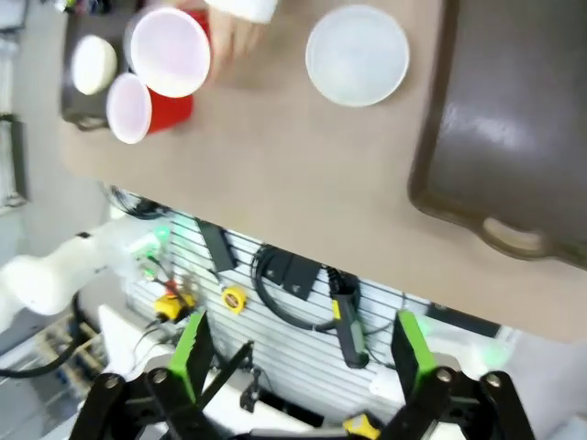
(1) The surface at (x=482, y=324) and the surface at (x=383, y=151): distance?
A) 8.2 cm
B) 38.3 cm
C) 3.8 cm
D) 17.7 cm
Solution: B
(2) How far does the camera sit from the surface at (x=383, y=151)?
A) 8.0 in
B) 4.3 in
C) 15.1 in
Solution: C
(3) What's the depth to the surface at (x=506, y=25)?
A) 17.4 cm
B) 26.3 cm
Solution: B
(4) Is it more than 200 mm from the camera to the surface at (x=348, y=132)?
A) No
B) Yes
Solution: B
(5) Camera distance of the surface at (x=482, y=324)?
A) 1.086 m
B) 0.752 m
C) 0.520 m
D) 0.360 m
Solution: C
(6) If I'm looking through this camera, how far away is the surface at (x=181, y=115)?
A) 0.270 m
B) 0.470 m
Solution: B
